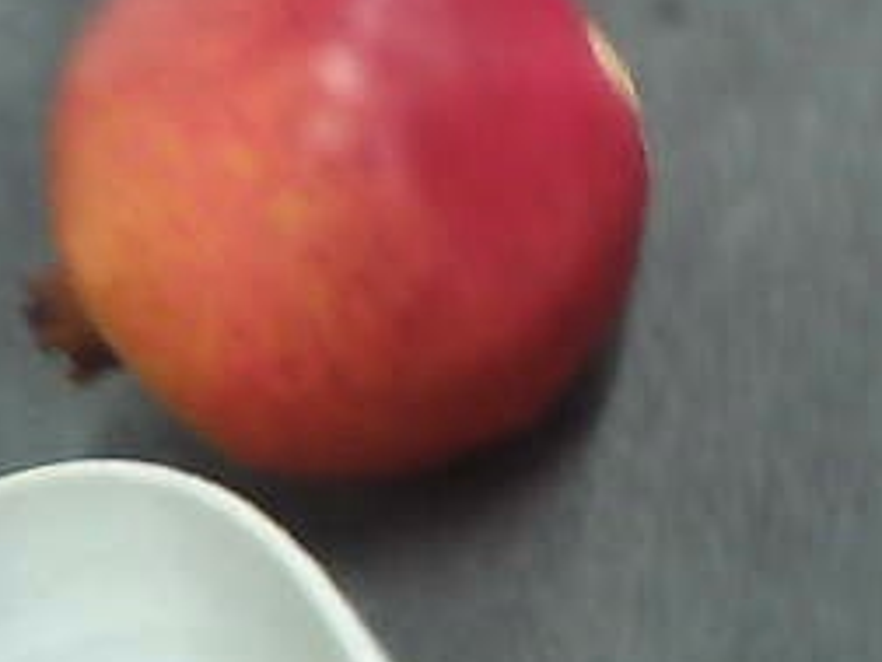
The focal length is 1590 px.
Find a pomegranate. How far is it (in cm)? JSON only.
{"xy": [348, 180], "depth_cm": 18.8}
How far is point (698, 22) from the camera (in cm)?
27.3
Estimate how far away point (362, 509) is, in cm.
24.4
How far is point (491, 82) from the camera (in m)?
0.194
